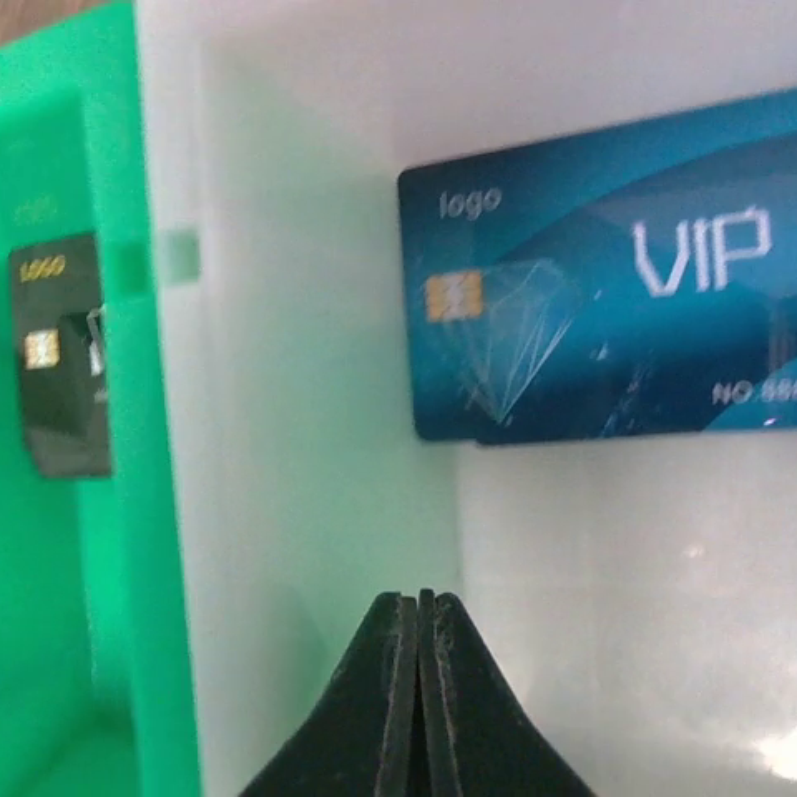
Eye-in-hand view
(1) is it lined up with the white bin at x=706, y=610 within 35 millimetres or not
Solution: No.
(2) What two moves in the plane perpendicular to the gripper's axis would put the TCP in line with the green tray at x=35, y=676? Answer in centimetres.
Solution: 11.2 centimetres to the left and 8.3 centimetres down.
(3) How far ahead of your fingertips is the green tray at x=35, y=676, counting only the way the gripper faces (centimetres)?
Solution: ~6.4 centimetres.
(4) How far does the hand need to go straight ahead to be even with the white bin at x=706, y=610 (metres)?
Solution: ~0.028 metres.
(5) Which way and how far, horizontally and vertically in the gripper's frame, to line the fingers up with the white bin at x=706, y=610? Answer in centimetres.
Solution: 5.8 centimetres to the right and 2.1 centimetres down.
